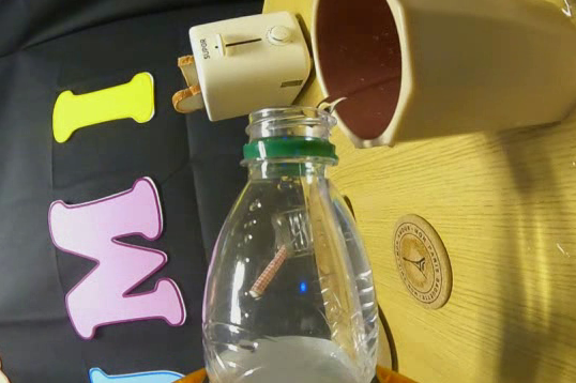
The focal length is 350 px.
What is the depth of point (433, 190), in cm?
25.5
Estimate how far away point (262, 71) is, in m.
0.41
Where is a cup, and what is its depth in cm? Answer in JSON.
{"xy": [451, 57], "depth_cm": 8.4}
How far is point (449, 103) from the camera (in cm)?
9.8
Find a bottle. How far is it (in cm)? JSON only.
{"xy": [289, 313], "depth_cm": 10.0}
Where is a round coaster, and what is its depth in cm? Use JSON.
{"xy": [418, 247], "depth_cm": 29.4}
